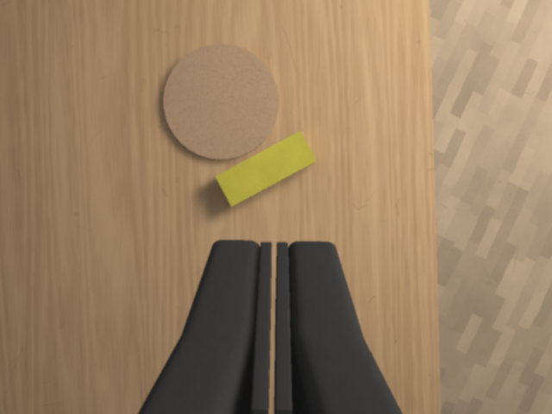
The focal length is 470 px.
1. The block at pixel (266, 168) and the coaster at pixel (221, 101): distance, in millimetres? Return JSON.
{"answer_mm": 68}
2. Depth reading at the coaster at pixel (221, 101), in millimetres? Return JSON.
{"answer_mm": 393}
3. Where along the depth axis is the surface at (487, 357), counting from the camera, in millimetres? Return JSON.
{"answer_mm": 405}
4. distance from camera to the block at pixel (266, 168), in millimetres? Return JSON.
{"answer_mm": 383}
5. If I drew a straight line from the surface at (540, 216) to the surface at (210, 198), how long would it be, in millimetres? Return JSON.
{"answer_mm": 281}
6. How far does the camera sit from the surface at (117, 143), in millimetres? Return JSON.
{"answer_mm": 395}
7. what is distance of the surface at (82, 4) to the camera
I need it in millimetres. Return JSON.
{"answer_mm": 393}
